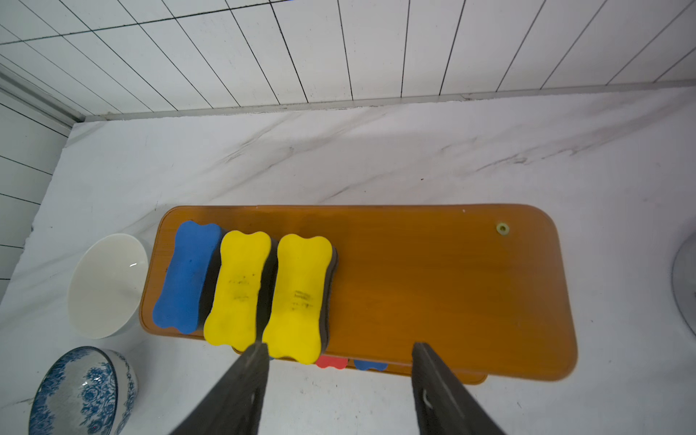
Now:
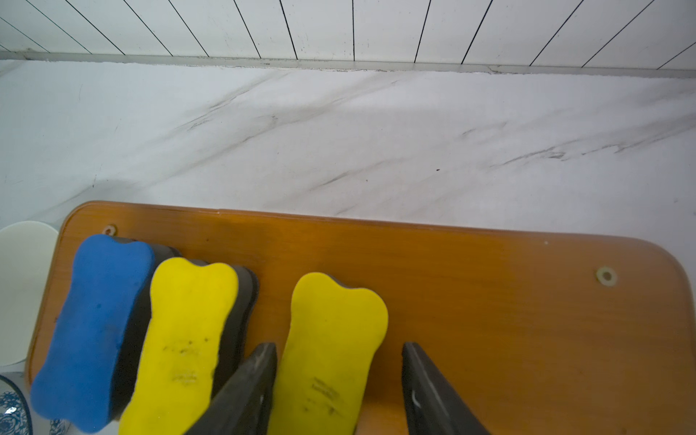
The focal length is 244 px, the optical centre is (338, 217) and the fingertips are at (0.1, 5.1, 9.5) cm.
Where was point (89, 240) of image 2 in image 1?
[183, 224]
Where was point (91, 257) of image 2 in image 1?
[185, 233]
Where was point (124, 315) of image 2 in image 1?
[205, 266]
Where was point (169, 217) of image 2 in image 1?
[226, 212]
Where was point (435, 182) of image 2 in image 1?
[420, 188]
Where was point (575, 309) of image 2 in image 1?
[482, 249]
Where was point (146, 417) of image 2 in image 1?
[219, 321]
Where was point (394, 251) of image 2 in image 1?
[368, 221]
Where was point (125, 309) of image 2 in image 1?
[206, 262]
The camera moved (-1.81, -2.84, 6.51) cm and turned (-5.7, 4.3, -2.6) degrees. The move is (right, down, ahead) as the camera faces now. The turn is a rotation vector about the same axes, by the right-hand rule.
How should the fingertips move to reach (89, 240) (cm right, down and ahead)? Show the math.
In image 1: (183, 224)
Lens distortion: small
Corrected for the turn = (183, 224) rotated by (5.7, -4.3, 2.6) degrees = (156, 192)
Disparity in x = 156 - 89 = 67 px
Pixels from centre = 156 - 338 = -182 px
Depth = (focal length · move right - pixels from centre · move ahead) / disparity = (244 · (-1.81) - (-182) · 6.51) / 67 = (-441.64 - (-1184.82)) / 67 = 743.18 / 67 = 11.1 cm
Right of the camera = (x - centre x) · depth / focal length = (89 - 338) · 11.1 / 244 = -11.3 cm
Down from the camera = (y - centre y) · depth / focal length = (240 - 217) · 11.1 / 244 = 1.0 cm
From the fingertips = (right, down, depth) - fingertips = (-11.3, 1.0, 11.1) - (0.1, 5.1, 9.5) = (-11.4, -4.1, 1.6) cm
Would closing now pinch that exact spot? no
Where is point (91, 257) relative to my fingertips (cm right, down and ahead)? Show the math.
In image 1: (185, 233)
Lens distortion: small
Corrected for the turn = (185, 233) rotated by (5.7, -4.3, 2.6) degrees = (158, 201)
Disparity in x = 158 - 91 = 67 px
Pixels from centre = 158 - 338 = -180 px
Depth = (focal length · move right - pixels from centre · move ahead) / disparity = (244 · (-1.81) - (-180) · 6.51) / 67 = (-441.64 - (-1171.8)) / 67 = 730.16 / 67 = 10.9 cm
Right of the camera = (x - centre x) · depth / focal length = (91 - 338) · 10.9 / 244 = -11.0 cm
Down from the camera = (y - centre y) · depth / focal length = (257 - 217) · 10.9 / 244 = 1.8 cm
From the fingertips = (right, down, depth) - fingertips = (-11.0, 1.8, 10.9) - (0.1, 5.1, 9.5) = (-11.1, -3.3, 1.4) cm
Would closing now pinch that exact spot? no
